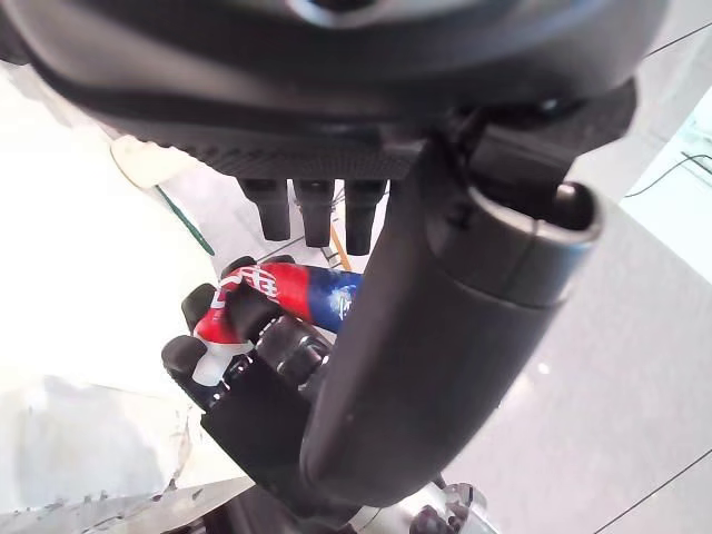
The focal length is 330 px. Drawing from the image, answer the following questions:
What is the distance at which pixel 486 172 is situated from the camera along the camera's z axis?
0.172 ft

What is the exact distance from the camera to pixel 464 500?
208 mm

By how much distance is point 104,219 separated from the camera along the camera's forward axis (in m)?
0.47

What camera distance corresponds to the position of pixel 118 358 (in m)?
0.35

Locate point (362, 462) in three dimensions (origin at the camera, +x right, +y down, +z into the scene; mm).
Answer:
(1, 52, 96)

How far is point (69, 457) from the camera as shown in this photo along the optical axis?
0.768 ft

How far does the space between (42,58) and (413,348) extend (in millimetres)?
77

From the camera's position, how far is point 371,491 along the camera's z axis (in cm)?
10.3

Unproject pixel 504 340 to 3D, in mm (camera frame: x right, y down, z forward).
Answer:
(28, 12, 64)

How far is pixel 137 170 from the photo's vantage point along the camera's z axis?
19.26 inches

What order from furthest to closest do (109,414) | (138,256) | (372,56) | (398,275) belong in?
(138,256) > (109,414) > (398,275) > (372,56)

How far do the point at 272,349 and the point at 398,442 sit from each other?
0.300 ft

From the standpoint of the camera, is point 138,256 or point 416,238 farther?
point 138,256

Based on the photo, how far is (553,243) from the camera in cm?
5.4

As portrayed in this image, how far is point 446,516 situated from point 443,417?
6.46 inches

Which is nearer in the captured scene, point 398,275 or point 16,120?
point 398,275

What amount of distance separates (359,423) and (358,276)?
8.9 cm

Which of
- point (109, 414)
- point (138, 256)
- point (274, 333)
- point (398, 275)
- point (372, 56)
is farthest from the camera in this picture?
point (138, 256)

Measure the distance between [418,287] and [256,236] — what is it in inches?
28.41

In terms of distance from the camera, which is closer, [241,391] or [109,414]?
[241,391]

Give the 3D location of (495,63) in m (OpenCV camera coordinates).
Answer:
(0.017, -0.026, 0.042)

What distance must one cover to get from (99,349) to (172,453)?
128mm

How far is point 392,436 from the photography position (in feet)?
0.28
